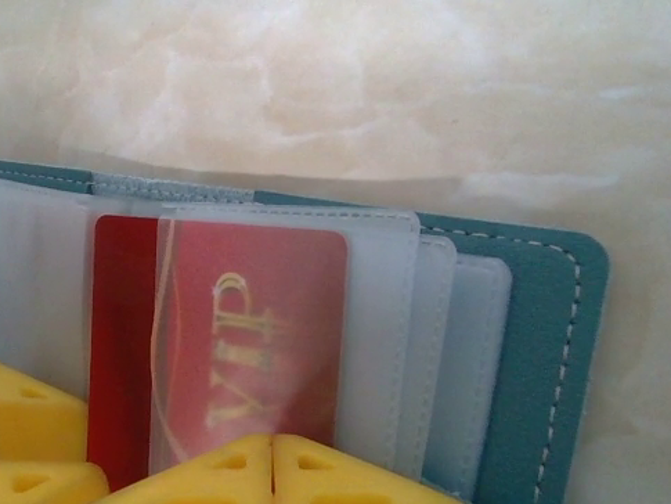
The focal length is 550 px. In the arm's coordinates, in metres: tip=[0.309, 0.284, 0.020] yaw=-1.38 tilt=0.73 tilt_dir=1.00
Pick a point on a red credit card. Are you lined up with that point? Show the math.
Red credit card: at (249, 299)
Spot straight below the gripper: (299, 447)
Error right in the picture ≈ -0.005 m
Error up in the picture ≈ 0.028 m
Picture right, in the arm's axes = (cos(yaw), sin(yaw)) = (cos(-1.38), sin(-1.38)) = (0.190, -0.982)
Picture up, in the arm's axes = (-sin(yaw), cos(yaw)) = (0.982, 0.190)
Move = error right × picture right + error up × picture up = -0.005 × (0.190, -0.982) + 0.028 × (0.982, 0.190) = (0.027, 0.010) m
New position = tip + move = (0.309, 0.284) + (0.027, 0.010) = (0.336, 0.294) m
Distance to move = √(0.027² + 0.010²) = 0.029 m
Lined up (within 0.02 m)? 0.029 ≥ 0.02, so no
